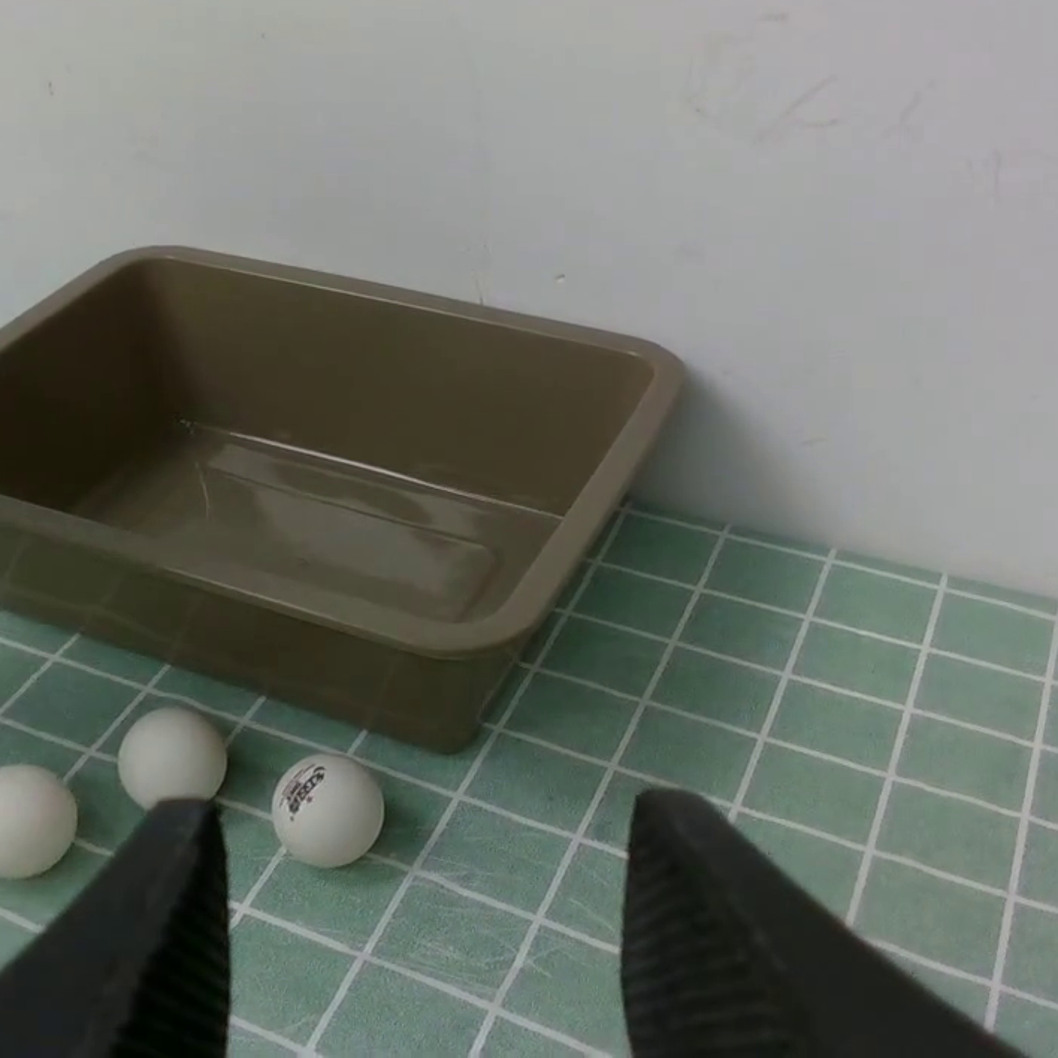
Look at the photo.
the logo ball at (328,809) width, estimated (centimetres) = 4
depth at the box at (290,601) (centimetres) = 48
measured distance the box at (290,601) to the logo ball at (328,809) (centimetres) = 7
